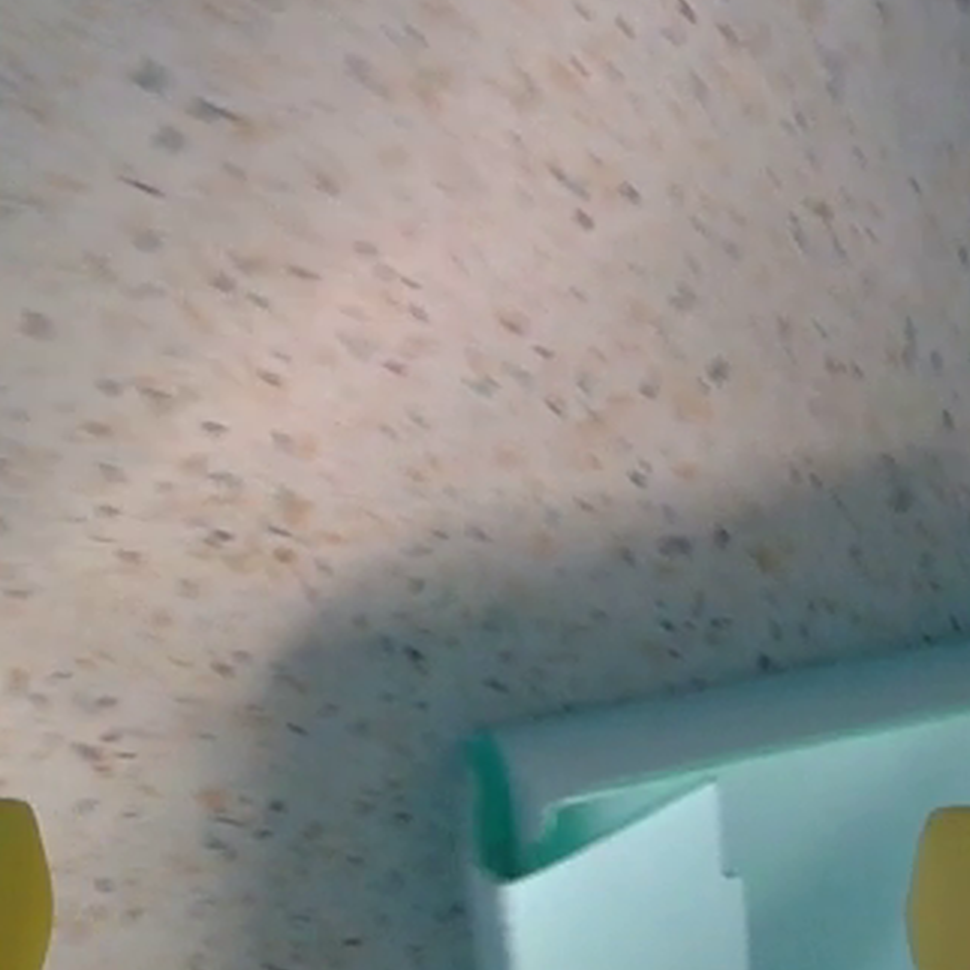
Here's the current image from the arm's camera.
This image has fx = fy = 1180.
### How far should you strafe to line up with the paper box seen at [854, 811] (centimeters)?
6.3 right

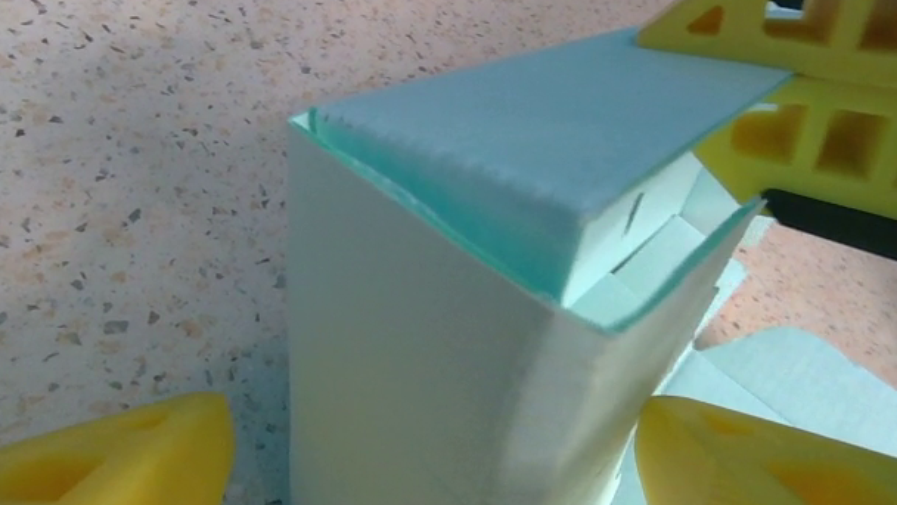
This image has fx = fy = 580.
### How far should you strafe to line up with the card seen at [781, 378] (centimeters)?
13.9 right

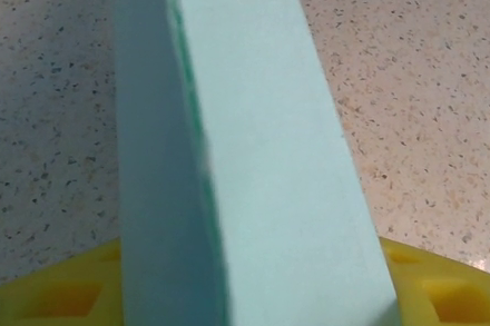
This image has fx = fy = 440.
### How far should you strafe to line up with the box seen at [232, 114] (centimeters)?
0.5 left

